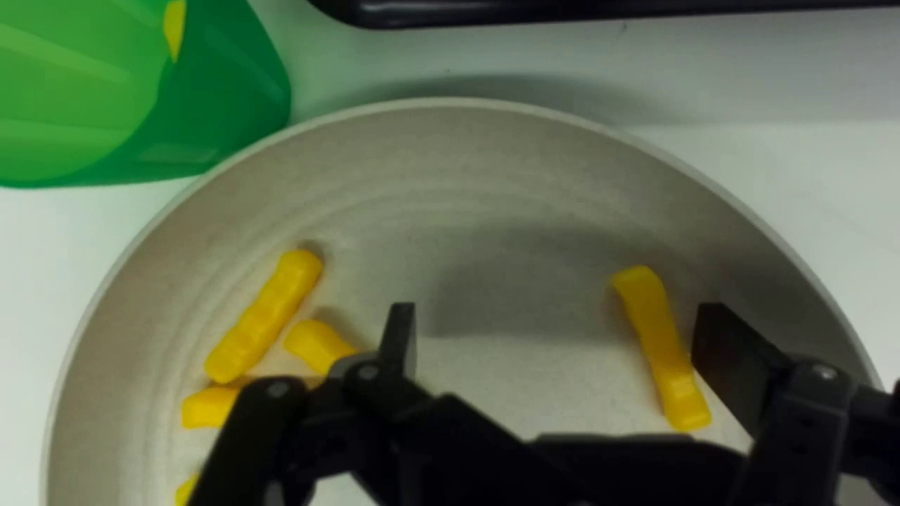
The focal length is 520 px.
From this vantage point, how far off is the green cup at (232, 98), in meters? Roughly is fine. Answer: It's 0.14 meters away.
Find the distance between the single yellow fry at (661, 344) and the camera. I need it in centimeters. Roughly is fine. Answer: About 16 centimeters.
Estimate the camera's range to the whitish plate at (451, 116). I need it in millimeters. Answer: The whitish plate at (451, 116) sits about 144 millimeters away.
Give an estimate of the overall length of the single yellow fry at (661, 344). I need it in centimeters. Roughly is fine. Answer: Approximately 6 centimeters.
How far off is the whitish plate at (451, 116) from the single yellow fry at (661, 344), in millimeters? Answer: Approximately 97 millimeters.
